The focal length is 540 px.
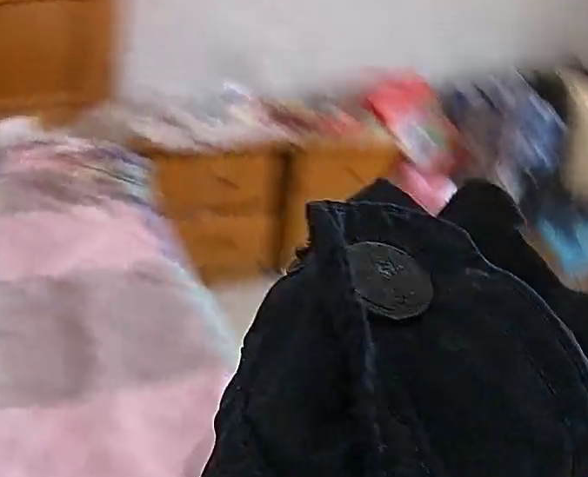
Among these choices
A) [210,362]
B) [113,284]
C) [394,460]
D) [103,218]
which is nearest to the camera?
[394,460]

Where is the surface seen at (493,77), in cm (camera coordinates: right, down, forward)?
(89.9, -76.5, 228.3)

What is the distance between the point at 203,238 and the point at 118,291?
0.90m

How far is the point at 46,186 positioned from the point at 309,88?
115.8cm

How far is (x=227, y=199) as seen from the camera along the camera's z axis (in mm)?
1643

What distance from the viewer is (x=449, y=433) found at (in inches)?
3.03

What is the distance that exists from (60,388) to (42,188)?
744 mm

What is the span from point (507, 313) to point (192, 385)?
540 mm

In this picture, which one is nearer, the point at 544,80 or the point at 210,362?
the point at 210,362

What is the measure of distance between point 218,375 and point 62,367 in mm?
188

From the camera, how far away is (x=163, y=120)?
166.1 centimetres

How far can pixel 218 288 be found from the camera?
5.704ft

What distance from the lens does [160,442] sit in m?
0.49

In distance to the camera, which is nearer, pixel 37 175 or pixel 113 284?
pixel 113 284

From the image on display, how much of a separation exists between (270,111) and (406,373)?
1815mm

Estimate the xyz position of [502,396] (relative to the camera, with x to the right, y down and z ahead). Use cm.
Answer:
(3.3, 2.4, 7.9)

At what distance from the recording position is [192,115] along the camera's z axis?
5.596 feet

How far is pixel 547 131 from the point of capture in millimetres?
2037

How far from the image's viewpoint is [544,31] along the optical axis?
227.6 cm

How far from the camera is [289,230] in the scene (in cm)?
181.4

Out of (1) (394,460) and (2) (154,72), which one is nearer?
(1) (394,460)

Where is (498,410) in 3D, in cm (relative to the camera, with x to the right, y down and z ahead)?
(3.3, 2.6, 7.8)

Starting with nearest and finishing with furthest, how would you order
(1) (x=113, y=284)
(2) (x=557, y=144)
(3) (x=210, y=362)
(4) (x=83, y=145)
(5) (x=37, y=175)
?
(3) (x=210, y=362) < (1) (x=113, y=284) < (5) (x=37, y=175) < (4) (x=83, y=145) < (2) (x=557, y=144)
